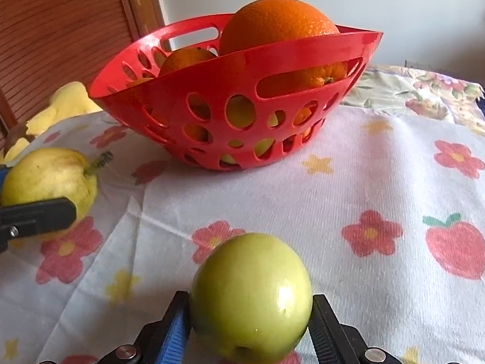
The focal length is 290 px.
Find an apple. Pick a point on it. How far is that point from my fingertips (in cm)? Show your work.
Where the fingertips would meet: at (252, 302), depth ≈ 12.9 cm
Apple: at (251, 300), depth ≈ 9.4 cm
Forward = object depth - fingertip depth = 9.4 - 12.9 = -3.5 cm
Right of the fingertips ≈ -0.1 cm
Down from the fingertips ≈ -1.1 cm
Distance = √(forward² + right² + down²) = √((-3.5)² + (-0.1)² + (-1.1)²) = 3.7 cm
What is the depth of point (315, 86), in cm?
13.8
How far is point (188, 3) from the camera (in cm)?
162.0
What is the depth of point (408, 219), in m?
0.160
